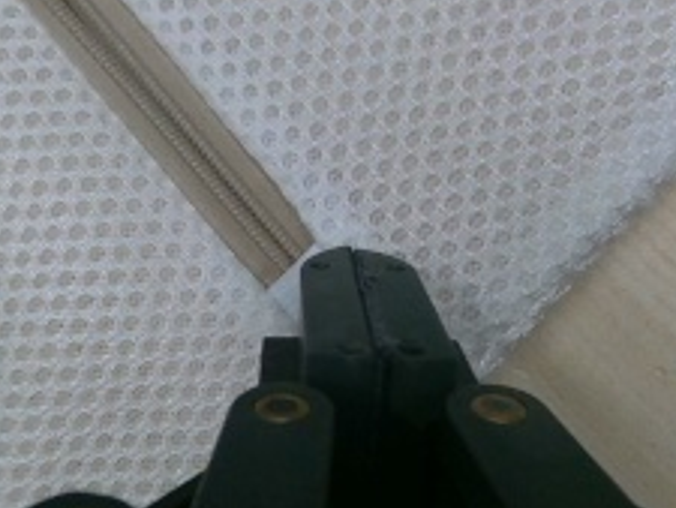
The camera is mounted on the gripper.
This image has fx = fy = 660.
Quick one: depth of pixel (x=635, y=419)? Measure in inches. 4.2 inches.
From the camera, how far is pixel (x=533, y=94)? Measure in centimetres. 11.4 centimetres.
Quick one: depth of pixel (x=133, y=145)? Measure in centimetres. 11.9 centimetres.
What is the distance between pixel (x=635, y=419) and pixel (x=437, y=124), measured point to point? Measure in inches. 2.3 inches.
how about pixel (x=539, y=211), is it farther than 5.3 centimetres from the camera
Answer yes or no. Yes.
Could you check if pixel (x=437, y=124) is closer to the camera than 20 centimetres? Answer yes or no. Yes.
